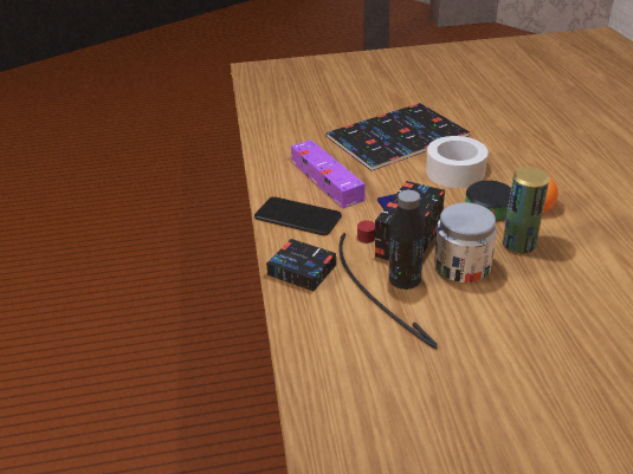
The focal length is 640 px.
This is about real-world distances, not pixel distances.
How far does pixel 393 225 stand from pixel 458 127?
20.52 inches

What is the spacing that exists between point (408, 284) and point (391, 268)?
0.035 meters

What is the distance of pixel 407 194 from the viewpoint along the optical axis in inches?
35.12

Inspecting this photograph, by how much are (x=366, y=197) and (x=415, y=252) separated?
26.5 centimetres

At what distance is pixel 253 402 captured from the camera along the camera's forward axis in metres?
1.599

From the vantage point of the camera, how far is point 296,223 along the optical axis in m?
1.094

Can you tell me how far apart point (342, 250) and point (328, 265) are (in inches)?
2.42

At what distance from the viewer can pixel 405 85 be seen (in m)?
1.544

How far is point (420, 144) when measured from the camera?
4.231 ft

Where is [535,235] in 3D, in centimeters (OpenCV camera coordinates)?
(34.2, -0.2, 99.3)

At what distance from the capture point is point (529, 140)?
1.306 m

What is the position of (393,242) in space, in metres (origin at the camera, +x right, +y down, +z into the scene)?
(0.111, 0.008, 0.922)

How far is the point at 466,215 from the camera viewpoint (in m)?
0.942

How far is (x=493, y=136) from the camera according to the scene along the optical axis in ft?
4.346

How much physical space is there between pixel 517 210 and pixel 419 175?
0.282 meters

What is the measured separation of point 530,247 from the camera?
1003mm

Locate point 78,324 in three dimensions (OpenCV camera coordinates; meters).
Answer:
(-0.676, 0.249, 1.854)
